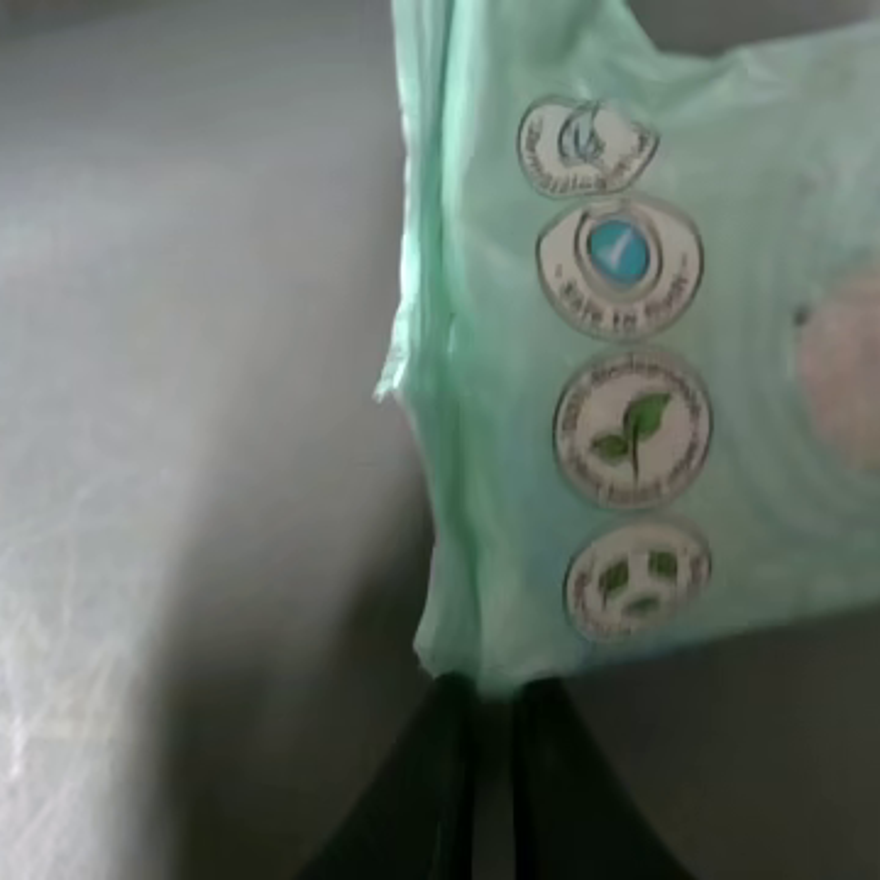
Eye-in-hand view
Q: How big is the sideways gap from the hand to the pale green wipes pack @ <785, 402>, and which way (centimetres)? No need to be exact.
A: Measured left/right from the fingertips, the pale green wipes pack @ <785, 402> sits 3cm to the right.
